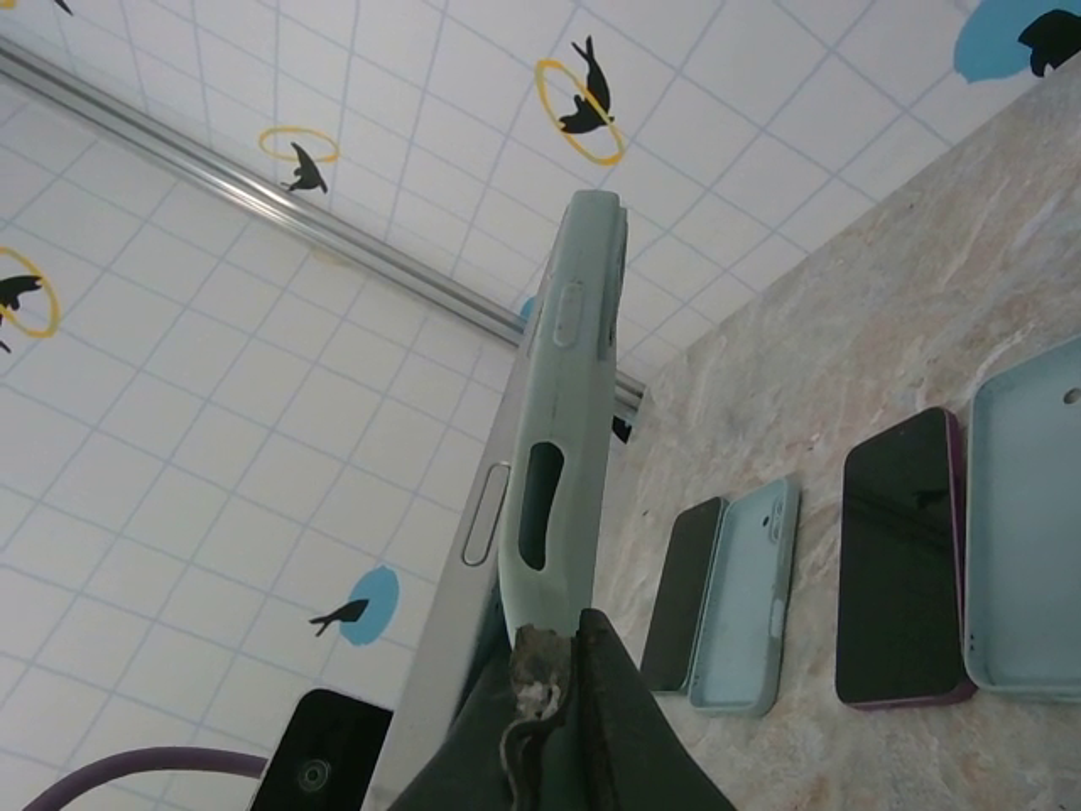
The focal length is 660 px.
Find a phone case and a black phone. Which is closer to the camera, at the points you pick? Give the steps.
Phone case: at (745, 607), depth ~ 41.8 cm
Black phone: at (673, 625), depth ~ 47.8 cm
Depths: 41.8 < 47.8
Answer: phone case
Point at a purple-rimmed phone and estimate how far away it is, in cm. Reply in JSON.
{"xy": [902, 502], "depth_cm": 32.9}
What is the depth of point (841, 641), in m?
0.325
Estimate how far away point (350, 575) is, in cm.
70.5
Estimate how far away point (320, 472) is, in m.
0.729
